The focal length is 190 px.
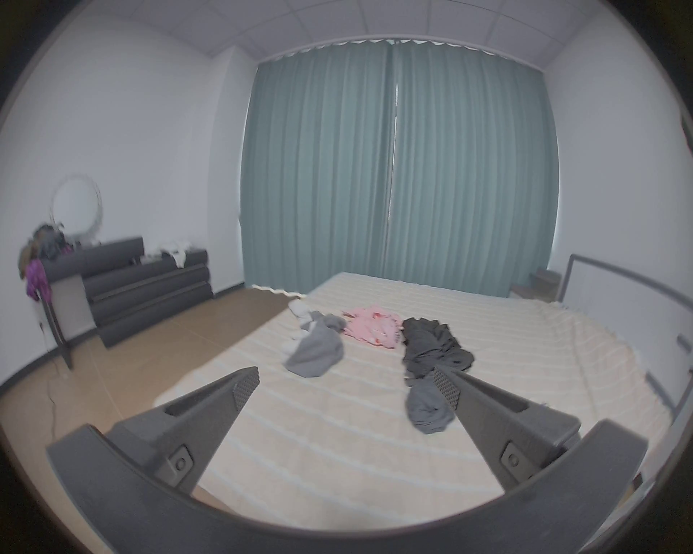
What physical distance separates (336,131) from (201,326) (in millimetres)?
2108

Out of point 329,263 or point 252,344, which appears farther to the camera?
point 329,263

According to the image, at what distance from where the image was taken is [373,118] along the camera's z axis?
4.483 ft

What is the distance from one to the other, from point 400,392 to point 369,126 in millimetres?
1923

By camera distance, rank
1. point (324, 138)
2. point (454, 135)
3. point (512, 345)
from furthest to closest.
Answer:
point (324, 138), point (454, 135), point (512, 345)

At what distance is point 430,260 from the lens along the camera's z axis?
1.605 meters

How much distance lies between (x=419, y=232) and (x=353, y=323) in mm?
1191

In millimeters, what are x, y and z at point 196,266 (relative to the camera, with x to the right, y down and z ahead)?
(-1446, -103, 1515)

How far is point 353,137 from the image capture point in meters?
1.460

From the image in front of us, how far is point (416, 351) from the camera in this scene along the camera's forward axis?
50.8 cm

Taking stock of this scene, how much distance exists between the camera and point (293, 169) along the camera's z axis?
1679 millimetres

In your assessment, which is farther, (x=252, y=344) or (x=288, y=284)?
(x=288, y=284)

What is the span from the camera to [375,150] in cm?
145.4

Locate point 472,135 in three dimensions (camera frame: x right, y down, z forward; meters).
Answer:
(1.117, -1.249, 1.199)

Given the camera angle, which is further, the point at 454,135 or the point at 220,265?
the point at 220,265

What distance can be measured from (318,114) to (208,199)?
4.455 ft

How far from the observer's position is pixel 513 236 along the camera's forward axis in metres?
1.346

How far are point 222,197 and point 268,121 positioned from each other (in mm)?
976

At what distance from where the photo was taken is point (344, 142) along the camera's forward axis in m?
1.493

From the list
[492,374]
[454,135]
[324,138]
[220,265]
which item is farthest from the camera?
[220,265]

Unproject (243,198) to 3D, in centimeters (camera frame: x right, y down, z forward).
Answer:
(-115.7, -89.1, 186.3)

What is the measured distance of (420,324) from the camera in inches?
24.52

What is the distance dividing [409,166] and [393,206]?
1.252 feet
